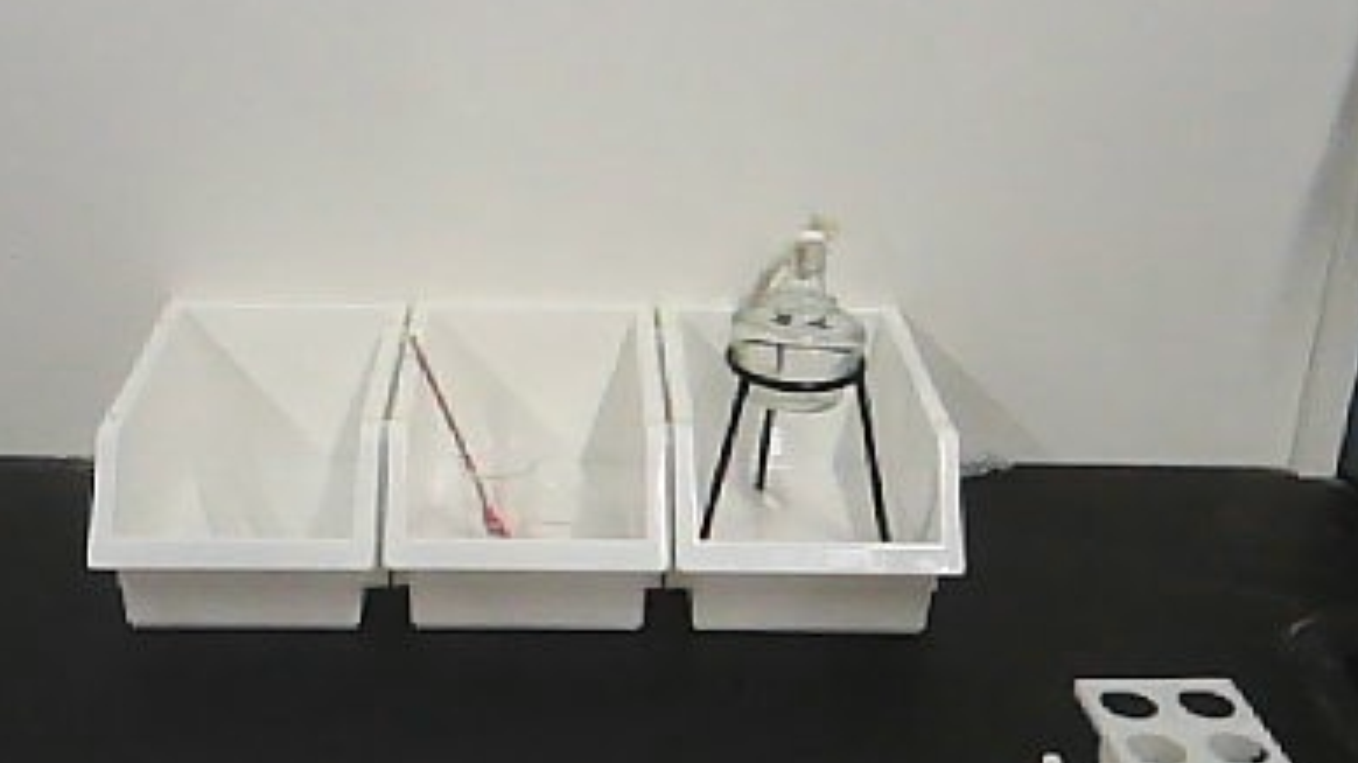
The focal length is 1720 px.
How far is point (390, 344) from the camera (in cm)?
108.4
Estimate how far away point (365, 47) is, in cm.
103.9
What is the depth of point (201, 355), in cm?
110.4
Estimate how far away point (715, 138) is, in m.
1.06
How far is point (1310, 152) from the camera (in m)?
1.06
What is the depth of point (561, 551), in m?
0.93
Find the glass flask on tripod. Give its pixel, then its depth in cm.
(799, 344), 100.5 cm
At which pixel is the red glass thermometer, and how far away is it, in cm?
(495, 519), 103.9 cm
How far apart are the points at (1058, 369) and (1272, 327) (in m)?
0.14
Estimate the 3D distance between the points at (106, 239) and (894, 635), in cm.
54.2
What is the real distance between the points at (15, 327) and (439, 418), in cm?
28.1
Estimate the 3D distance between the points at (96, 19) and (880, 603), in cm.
57.5
